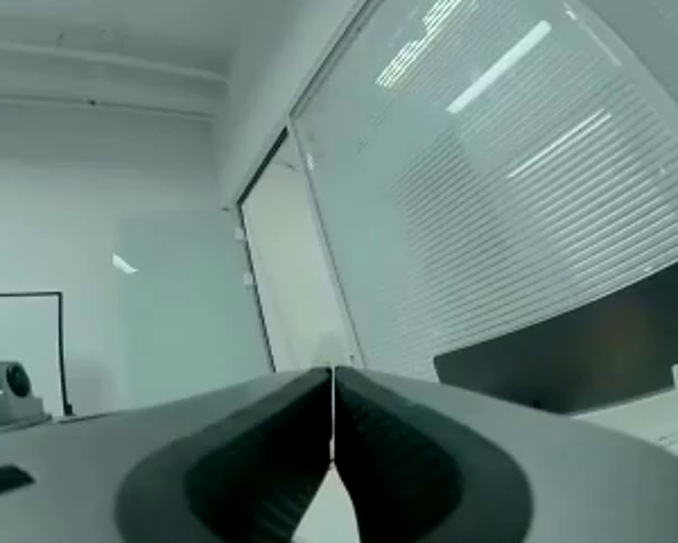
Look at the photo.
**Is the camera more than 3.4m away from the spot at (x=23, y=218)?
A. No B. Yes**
A

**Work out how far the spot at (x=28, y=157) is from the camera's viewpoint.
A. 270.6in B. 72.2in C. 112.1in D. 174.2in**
B

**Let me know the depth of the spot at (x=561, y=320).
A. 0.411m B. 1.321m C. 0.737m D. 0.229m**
C

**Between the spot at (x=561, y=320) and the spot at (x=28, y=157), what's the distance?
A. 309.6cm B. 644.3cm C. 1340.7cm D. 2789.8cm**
A

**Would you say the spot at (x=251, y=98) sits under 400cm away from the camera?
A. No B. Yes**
B

